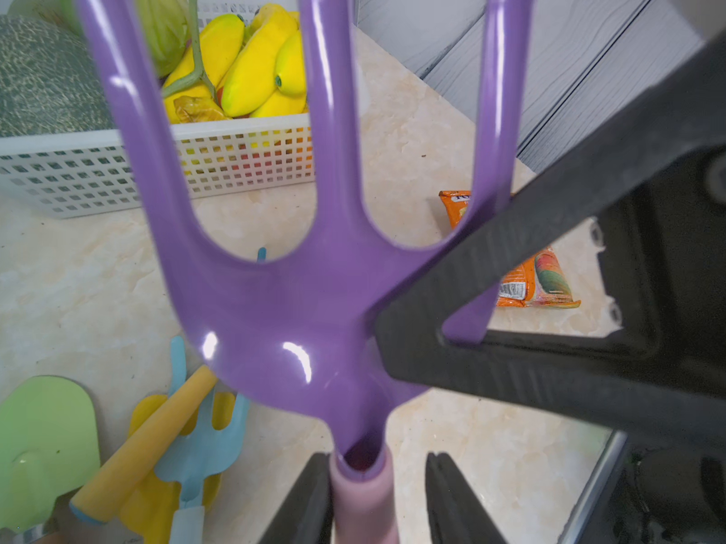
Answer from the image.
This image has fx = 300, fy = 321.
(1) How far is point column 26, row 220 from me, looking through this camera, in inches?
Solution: The camera is 11.1 in from point column 26, row 220.
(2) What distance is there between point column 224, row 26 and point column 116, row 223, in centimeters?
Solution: 21.6 cm or so.
